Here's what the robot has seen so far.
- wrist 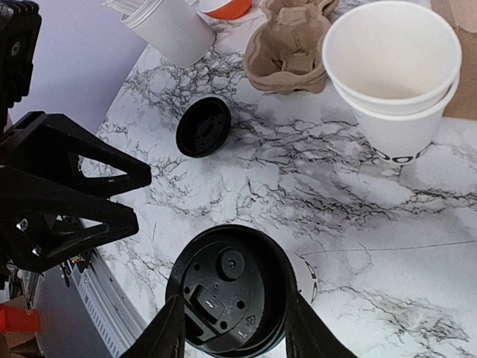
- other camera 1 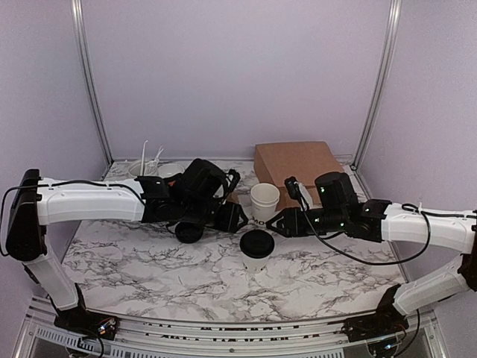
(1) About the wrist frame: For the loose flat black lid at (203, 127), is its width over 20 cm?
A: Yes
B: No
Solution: B
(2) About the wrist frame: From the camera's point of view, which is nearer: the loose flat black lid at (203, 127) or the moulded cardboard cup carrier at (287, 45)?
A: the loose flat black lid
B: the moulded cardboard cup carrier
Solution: B
